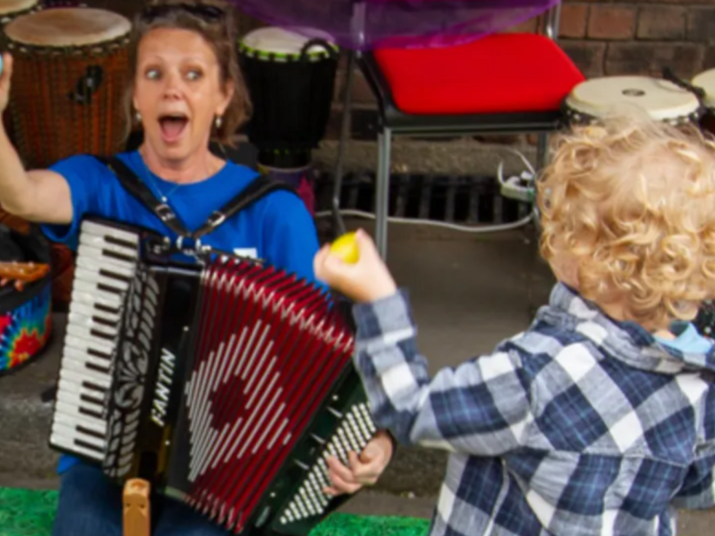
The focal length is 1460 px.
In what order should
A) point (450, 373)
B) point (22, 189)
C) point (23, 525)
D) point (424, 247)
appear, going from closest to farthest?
point (450, 373) < point (22, 189) < point (23, 525) < point (424, 247)

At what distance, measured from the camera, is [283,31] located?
3703 mm

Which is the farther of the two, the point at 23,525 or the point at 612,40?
the point at 612,40

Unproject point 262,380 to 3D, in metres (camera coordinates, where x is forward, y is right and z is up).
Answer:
(2.12, -0.14, -0.16)

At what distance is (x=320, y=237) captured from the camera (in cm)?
399

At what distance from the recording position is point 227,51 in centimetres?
248

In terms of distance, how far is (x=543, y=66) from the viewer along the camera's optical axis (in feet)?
11.4

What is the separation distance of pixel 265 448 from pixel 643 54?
7.95 ft

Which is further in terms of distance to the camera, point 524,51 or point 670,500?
point 524,51

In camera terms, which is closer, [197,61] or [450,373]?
[450,373]

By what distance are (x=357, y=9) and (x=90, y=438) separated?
5.08ft

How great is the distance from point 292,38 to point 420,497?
1.19 m

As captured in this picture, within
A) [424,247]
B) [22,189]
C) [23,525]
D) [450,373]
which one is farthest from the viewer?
[424,247]

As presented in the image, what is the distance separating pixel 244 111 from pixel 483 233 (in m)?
1.64

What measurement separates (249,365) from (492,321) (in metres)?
1.59

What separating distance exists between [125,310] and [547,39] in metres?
1.84

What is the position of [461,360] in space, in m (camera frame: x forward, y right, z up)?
(3.40, 0.24, -0.21)

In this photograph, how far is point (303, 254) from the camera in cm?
238

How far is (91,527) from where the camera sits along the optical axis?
232 cm

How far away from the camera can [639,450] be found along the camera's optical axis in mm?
1775

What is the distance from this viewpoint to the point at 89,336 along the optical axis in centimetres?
215

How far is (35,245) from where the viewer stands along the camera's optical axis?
3.29m

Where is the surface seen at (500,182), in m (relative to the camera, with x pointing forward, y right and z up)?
(4.21, 0.41, 0.25)
